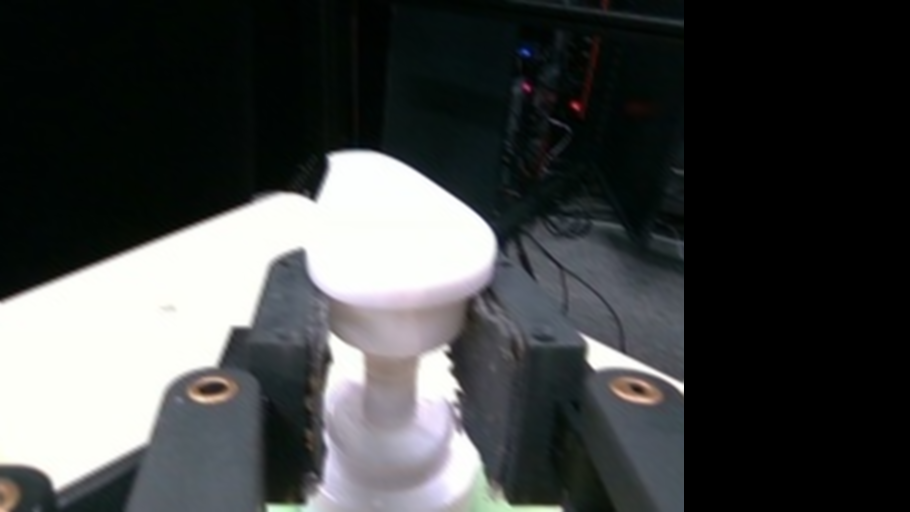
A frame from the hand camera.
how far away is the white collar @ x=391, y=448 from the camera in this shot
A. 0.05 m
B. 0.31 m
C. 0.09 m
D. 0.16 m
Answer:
C
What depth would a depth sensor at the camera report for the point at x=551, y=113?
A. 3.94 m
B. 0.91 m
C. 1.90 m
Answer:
C
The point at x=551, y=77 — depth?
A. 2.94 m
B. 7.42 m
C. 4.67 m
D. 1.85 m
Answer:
D
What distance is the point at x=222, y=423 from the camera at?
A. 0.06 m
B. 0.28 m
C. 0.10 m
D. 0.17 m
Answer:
A
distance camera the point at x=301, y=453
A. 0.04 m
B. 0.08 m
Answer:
B
